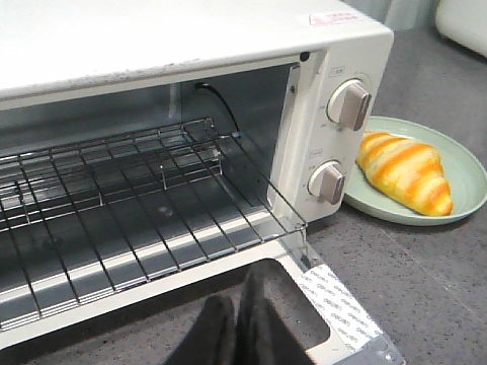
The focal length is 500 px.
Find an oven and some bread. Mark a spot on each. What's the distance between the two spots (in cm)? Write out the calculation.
Oven: pixel (123, 152), depth ≈ 51.2 cm
Bread: pixel (401, 166), depth ≈ 52.6 cm
Offset in the image plane ≈ 29.1 cm
Depth offset = 52.6 - 51.2 = 1.4 cm
Straight-line distance = sqrt(offset in the image plane^2 + depth offset^2) = sqrt(29.1^2 + 1.4^2) = 29.1 cm
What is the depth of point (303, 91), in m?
0.360
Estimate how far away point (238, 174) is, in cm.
47.9
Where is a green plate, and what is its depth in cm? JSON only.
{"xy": [467, 176], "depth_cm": 57.6}
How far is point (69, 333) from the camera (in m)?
0.383
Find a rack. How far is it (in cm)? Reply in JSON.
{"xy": [55, 228], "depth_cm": 43.3}
